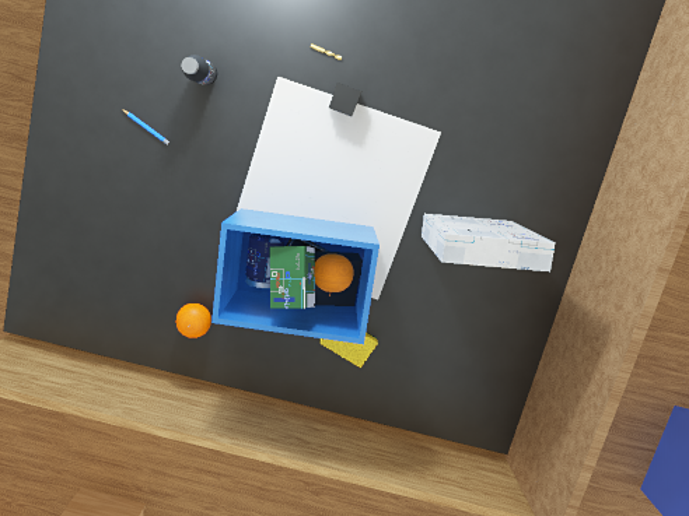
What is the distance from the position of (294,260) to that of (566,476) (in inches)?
26.08

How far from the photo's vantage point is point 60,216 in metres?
1.307

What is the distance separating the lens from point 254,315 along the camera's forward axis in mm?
1181

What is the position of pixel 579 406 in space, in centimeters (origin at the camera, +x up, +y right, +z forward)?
(-28.8, 45.3, 116.4)

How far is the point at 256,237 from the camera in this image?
125.1cm

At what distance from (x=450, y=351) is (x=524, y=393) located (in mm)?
204

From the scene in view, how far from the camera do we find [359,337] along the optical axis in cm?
114.0

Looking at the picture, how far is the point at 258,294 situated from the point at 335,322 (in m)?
0.218

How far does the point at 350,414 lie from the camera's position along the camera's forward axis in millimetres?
1412

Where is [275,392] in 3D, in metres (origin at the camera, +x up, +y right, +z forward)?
(-0.324, -0.167, 1.399)

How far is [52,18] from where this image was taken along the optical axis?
122.0 cm

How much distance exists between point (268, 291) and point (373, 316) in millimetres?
250

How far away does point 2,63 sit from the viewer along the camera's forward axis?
6.932 ft

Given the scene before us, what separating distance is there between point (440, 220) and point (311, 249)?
27.7 cm

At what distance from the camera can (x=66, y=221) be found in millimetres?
1310

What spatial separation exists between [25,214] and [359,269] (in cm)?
77.6

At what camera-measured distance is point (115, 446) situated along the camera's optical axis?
243.7cm

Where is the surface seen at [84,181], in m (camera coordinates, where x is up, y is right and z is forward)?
(0.174, -0.588, 1.292)
